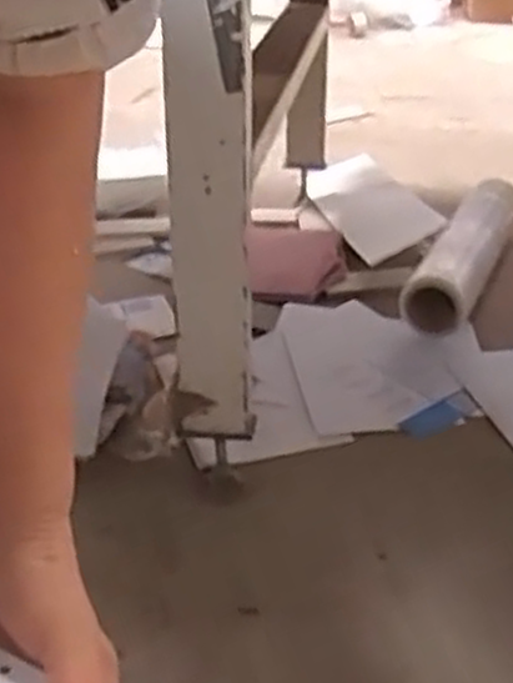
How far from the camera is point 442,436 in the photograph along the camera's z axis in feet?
4.117

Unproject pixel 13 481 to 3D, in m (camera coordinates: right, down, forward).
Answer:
(-0.103, 0.060, 0.411)

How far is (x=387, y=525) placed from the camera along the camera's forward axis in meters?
1.081

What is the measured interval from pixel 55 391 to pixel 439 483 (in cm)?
83.2

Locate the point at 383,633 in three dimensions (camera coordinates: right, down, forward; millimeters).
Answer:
(132, 302, 951)

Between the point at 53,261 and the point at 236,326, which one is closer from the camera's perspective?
the point at 53,261

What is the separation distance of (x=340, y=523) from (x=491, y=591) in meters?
0.197

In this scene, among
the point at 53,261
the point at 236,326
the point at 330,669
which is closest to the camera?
the point at 53,261

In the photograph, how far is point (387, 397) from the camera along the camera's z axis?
4.422 ft

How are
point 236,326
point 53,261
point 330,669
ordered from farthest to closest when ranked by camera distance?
point 236,326 > point 330,669 > point 53,261

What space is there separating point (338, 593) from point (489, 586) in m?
0.164

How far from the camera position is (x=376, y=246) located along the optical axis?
1.777 m

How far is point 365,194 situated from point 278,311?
529 millimetres

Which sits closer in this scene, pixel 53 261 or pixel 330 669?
pixel 53 261

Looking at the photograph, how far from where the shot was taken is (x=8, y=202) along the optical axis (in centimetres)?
37.9

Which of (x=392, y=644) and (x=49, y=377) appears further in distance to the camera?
(x=392, y=644)

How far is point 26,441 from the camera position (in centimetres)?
40.9

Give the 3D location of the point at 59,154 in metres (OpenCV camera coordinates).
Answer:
(-0.075, -0.072, 0.375)

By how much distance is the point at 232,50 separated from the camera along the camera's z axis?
90.2 cm

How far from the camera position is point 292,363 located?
1409 millimetres

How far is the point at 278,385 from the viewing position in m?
1.354

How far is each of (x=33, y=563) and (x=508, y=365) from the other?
1114 millimetres

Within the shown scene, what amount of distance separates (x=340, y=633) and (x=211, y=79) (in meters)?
0.571
